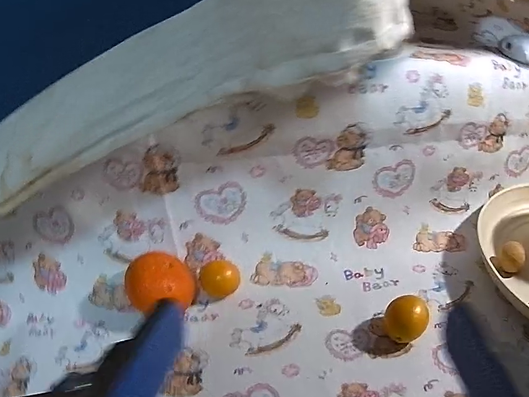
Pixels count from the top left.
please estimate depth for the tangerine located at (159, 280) 9.1 in
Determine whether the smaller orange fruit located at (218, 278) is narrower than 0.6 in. nope
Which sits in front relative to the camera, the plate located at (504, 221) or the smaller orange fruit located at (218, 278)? the smaller orange fruit
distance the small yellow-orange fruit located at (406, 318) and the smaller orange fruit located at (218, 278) 5.1 in
